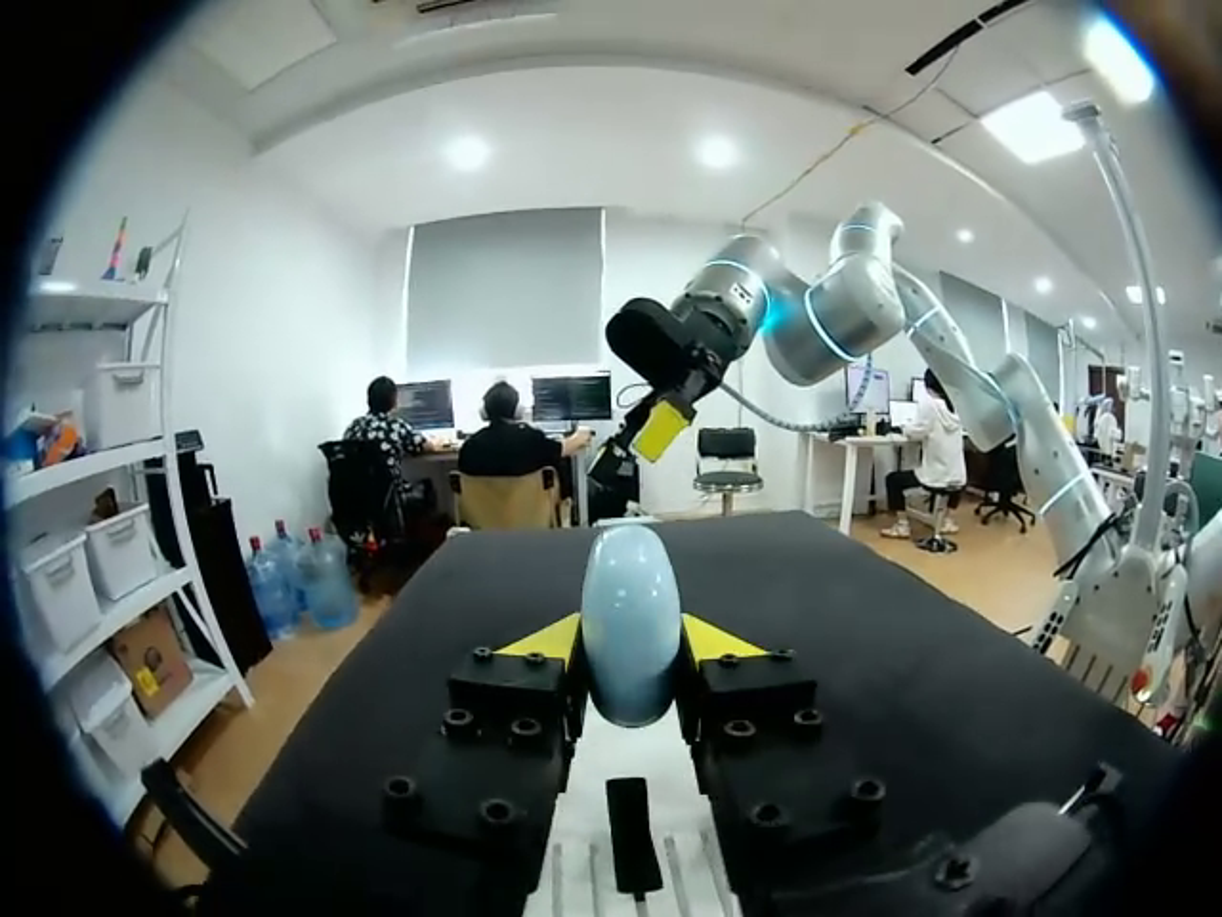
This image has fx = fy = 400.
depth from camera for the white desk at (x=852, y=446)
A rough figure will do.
Its depth is about 2236 mm.
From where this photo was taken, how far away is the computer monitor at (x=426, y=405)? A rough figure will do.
The computer monitor at (x=426, y=405) sits about 2532 mm away.
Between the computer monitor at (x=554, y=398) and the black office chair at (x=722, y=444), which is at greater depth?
Looks like the computer monitor.
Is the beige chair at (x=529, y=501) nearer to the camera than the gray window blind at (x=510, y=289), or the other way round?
The beige chair.
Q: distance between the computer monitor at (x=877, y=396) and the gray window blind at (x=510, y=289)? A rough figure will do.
Roughly 2829 mm.
